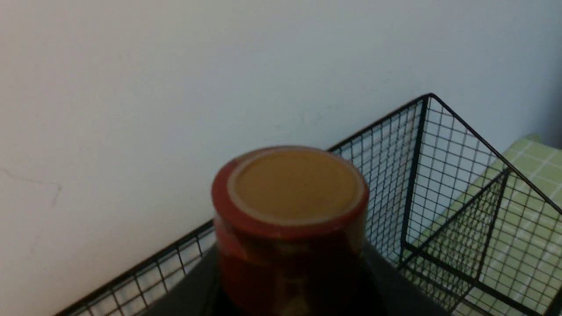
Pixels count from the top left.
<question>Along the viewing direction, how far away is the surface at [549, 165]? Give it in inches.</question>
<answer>28.0</answer>
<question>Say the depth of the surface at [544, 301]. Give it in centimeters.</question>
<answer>50.7</answer>
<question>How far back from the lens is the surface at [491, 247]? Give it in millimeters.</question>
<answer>590</answer>
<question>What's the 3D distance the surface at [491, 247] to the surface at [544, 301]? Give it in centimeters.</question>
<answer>10.1</answer>
